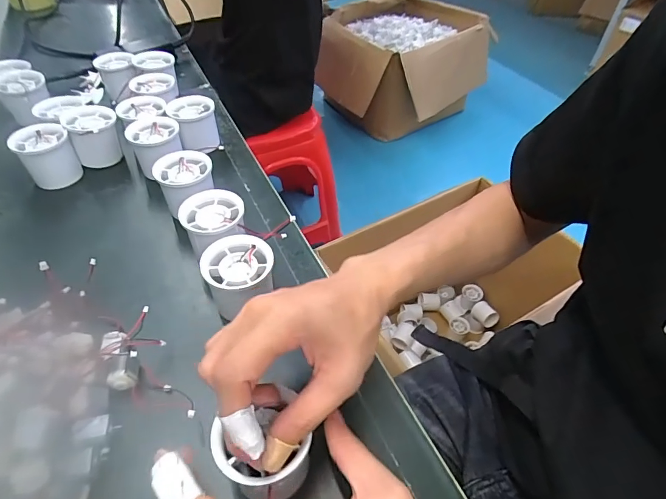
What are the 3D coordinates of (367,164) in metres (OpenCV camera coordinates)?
(0.159, -0.395, 1.858)

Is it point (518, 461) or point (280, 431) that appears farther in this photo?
point (518, 461)

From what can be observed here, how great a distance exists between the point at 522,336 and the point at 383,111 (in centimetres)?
150.4

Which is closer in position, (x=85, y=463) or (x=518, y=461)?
(x=85, y=463)

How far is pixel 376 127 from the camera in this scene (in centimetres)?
181.7

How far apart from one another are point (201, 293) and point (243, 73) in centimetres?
76.5

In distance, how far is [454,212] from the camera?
0.37 m

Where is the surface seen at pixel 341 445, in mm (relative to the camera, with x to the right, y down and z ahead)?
(5, 110, 226)

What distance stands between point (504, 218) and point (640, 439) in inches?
7.76

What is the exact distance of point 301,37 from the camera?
0.86 m

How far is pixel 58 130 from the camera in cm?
45.1

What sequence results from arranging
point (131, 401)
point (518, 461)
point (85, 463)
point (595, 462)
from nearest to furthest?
point (85, 463) → point (131, 401) → point (595, 462) → point (518, 461)

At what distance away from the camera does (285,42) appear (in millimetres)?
850

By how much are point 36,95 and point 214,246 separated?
0.39m

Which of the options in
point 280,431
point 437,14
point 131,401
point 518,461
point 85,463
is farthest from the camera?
point 437,14

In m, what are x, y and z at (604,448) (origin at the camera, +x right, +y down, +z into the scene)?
(0.215, 0.158, 0.319)

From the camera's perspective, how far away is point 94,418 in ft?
0.90

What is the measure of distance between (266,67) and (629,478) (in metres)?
1.00

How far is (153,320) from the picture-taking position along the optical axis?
0.34m

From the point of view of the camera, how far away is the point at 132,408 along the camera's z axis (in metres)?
0.28

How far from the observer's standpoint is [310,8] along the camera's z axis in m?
0.80

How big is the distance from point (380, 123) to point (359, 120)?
112 mm
